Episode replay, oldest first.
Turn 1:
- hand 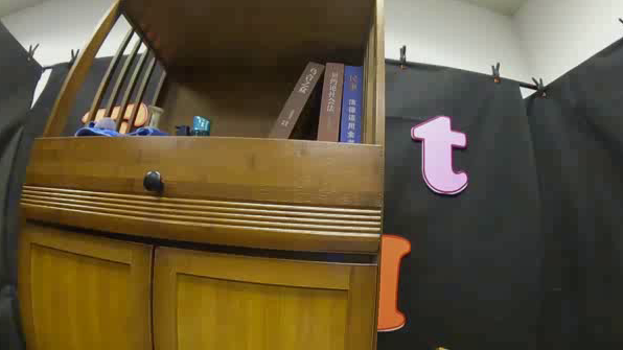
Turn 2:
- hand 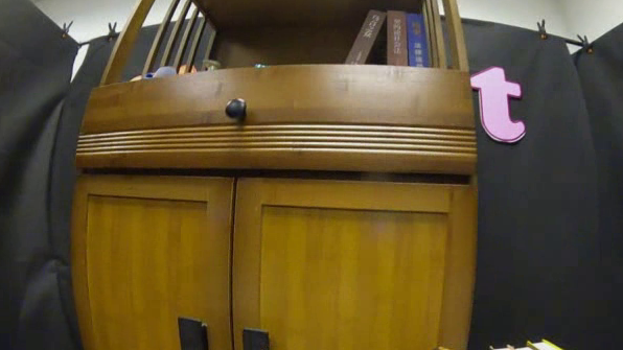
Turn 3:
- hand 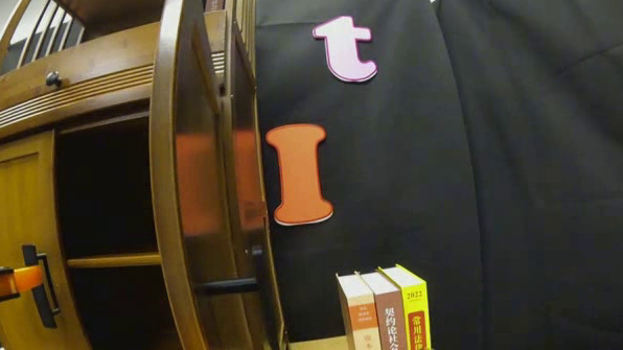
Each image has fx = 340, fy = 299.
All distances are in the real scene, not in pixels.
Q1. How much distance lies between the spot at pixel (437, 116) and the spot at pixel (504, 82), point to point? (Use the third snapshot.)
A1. As the crow flies, the spot at pixel (437, 116) to the spot at pixel (504, 82) is 25.1 cm.

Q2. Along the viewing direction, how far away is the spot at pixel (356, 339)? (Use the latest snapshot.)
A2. The spot at pixel (356, 339) appears at a camera distance of 44.3 cm.

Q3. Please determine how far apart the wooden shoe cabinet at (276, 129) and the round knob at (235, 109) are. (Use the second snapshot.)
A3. Measured in 3D, the distance from the wooden shoe cabinet at (276, 129) to the round knob at (235, 109) is 5.6 cm.

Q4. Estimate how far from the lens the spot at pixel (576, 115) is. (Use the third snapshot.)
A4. The camera sees the spot at pixel (576, 115) at a depth of 59.7 cm.

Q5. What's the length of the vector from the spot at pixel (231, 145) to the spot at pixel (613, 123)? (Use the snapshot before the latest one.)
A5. The estimated distance from the spot at pixel (613, 123) to the spot at pixel (231, 145) is 115.0 cm.

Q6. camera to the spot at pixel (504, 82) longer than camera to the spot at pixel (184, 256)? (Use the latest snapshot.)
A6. yep

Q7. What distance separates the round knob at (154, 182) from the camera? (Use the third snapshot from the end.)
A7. In camera coordinates, the round knob at (154, 182) has a depth of 38.0 cm.

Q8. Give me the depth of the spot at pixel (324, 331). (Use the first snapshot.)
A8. The z-distance from the camera to the spot at pixel (324, 331) is 34.5 cm.

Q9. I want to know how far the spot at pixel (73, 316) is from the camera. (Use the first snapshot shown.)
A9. Measured from the camera, the spot at pixel (73, 316) is 34.9 cm away.

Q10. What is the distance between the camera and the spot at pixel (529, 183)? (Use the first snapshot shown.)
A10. The spot at pixel (529, 183) appears at a camera distance of 93.9 cm.

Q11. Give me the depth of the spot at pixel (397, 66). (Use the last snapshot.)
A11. Seen from the camera, the spot at pixel (397, 66) lies at a depth of 101.3 cm.

